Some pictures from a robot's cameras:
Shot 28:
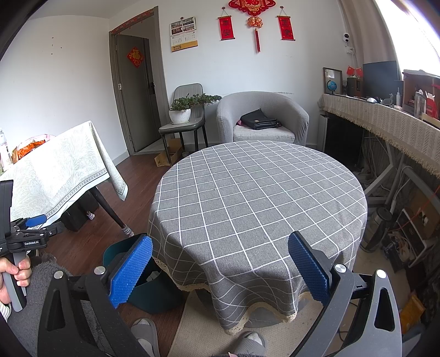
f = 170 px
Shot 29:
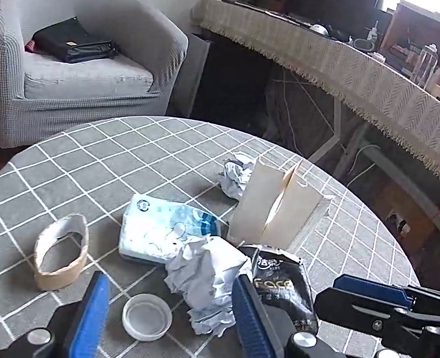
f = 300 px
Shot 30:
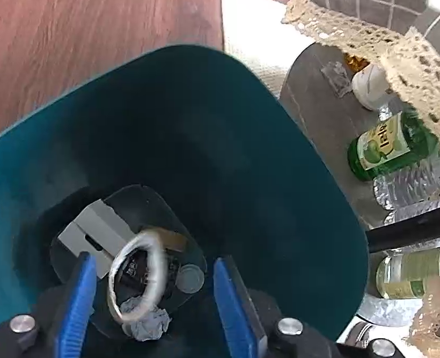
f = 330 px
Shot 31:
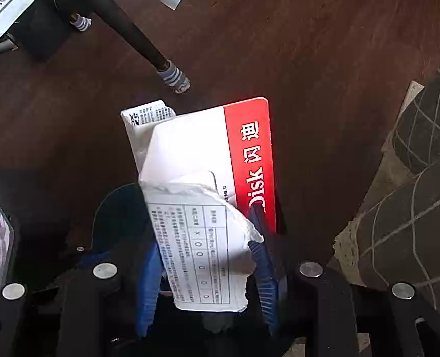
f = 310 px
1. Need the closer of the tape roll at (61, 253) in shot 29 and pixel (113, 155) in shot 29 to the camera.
The tape roll at (61, 253) in shot 29 is closer to the camera.
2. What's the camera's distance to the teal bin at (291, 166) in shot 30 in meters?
0.24 meters from the camera.
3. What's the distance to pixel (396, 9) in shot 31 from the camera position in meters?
Approximately 0.68 meters.
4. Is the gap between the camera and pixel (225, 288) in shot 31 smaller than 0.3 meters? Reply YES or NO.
YES
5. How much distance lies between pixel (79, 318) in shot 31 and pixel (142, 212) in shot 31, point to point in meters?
The distance is about 0.37 meters.
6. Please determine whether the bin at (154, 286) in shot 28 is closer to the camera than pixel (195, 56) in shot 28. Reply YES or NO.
YES
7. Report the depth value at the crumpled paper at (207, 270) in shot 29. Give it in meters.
Somewhere near 0.17 meters.
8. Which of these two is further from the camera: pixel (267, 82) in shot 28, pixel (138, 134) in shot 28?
I think pixel (138, 134) in shot 28.
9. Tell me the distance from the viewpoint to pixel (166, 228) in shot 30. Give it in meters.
Close to 0.45 meters.
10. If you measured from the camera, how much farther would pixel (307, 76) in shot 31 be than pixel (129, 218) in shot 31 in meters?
Just about 0.27 meters.
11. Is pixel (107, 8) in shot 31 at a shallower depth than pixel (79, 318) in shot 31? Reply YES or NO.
NO
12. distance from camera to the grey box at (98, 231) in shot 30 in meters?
It's roughly 0.38 meters from the lens.
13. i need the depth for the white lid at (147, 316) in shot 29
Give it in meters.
Roughly 0.18 meters.
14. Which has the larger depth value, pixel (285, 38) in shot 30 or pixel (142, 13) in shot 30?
Pixel (285, 38) in shot 30 is more distant.
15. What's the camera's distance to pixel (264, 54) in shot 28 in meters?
The camera is 1.28 meters from pixel (264, 54) in shot 28.
